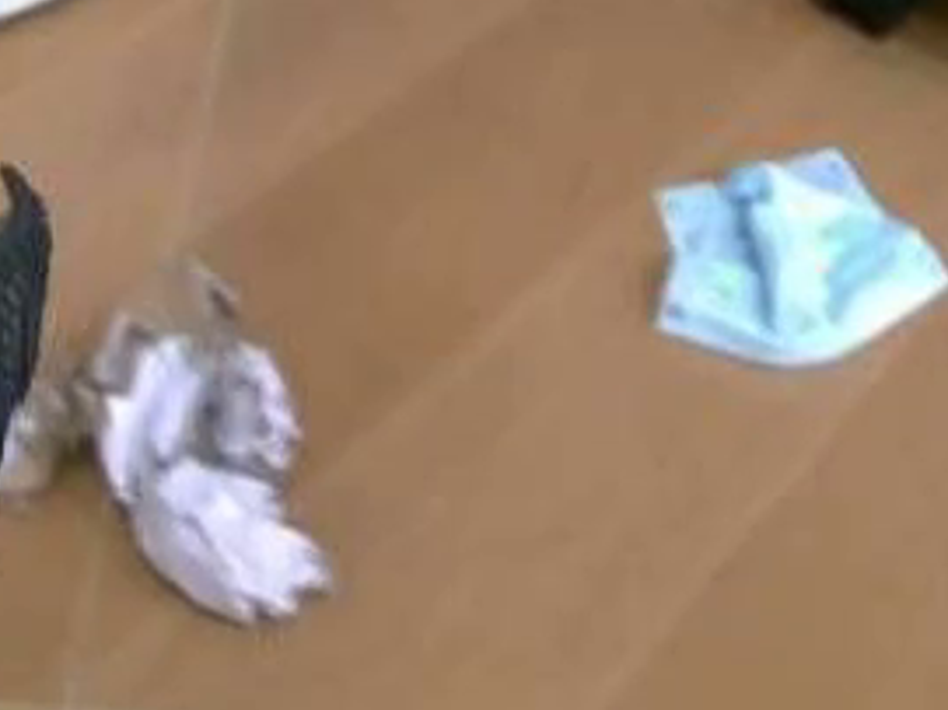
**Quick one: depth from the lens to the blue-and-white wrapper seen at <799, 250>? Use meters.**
0.576 metres.

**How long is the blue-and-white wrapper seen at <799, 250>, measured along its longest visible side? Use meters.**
0.148 metres.

